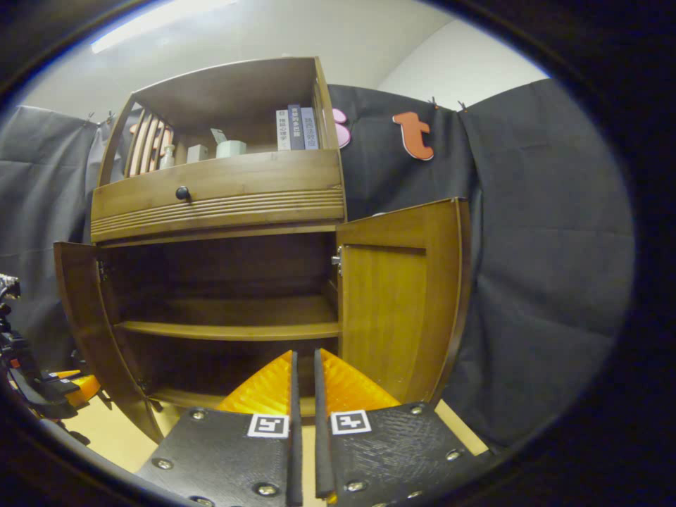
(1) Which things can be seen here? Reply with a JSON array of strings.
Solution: ["wooden cabinet", "open cabinet doors", "drawer with a dark round knob", "books", "small pale items", "dark curtains", "orange letter t", "pink decoration", "ceiling light", "gripper with orange fingers", "black and orange equipment"]
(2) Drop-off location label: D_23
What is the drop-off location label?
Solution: D_23
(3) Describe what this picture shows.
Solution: A gripper with orange fingers faces a wooden cabinet with its lower doors open and some books and small items on its top level, in front of dark curtains.
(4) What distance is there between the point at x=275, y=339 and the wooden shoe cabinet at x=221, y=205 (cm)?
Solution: 29.1 cm.
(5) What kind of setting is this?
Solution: It is an indoor space with dark cloth hung around the walls and a pale yellowish floor.
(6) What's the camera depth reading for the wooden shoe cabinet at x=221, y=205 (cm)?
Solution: 33.0 cm.
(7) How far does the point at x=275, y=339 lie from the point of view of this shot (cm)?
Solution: 38.8 cm.
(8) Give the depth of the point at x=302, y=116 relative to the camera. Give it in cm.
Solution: 55.8 cm.
